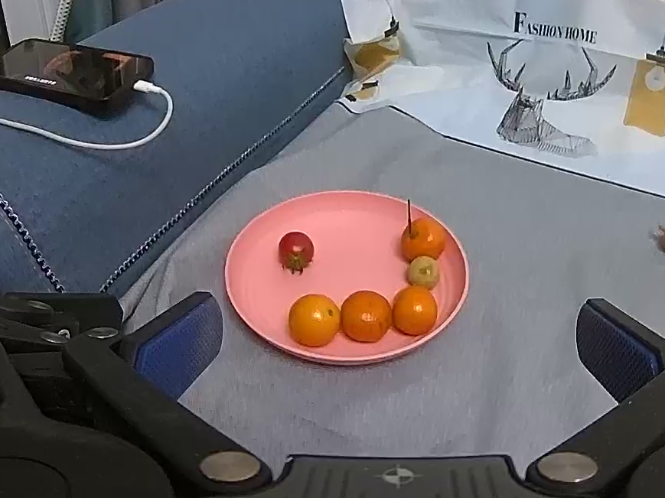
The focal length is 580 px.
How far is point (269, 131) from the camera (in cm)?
61.6
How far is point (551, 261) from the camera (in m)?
0.515
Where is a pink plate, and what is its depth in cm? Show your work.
Location: (356, 229)
Edges: (225, 278), (467, 278)
Apparent size = 467 - 225 = 242 px
Real size ≈ 19.9 cm
Depth = focal length × real size / apparent size = 580 × 19.9 / 242 = 47.7 cm
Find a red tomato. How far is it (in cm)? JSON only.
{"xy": [297, 249], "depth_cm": 47.4}
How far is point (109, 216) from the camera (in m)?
0.400
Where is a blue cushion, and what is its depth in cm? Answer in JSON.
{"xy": [246, 53], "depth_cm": 57.0}
